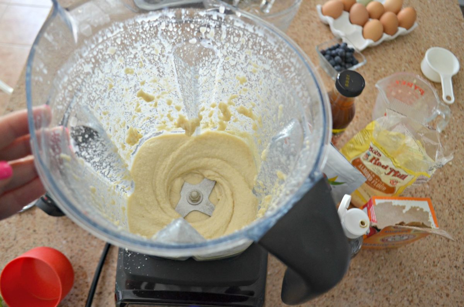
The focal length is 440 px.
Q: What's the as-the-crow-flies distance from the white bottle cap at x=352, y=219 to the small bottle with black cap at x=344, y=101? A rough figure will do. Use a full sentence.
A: Measured in 3D, the distance from the white bottle cap at x=352, y=219 to the small bottle with black cap at x=344, y=101 is 7 inches.
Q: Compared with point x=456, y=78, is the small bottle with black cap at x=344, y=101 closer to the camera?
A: yes
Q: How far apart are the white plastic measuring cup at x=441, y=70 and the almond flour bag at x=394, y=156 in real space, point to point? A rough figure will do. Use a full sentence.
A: The white plastic measuring cup at x=441, y=70 and the almond flour bag at x=394, y=156 are 12 inches apart.
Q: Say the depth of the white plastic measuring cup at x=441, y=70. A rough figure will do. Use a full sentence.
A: The z-distance from the camera to the white plastic measuring cup at x=441, y=70 is 34 inches.
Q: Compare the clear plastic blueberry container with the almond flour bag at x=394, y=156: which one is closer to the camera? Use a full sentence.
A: From the camera's viewpoint, the closer of the clear plastic blueberry container and the almond flour bag at x=394, y=156 is the almond flour bag.
